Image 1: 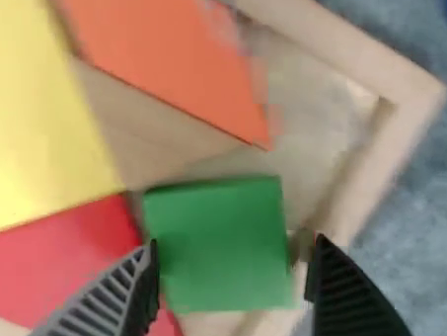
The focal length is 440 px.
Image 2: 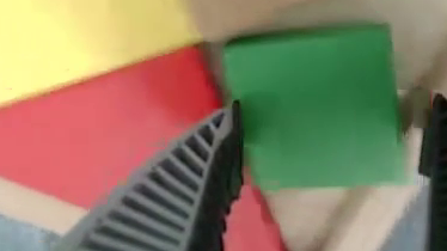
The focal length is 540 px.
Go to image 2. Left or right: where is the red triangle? Left
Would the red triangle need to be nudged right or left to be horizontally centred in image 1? Right
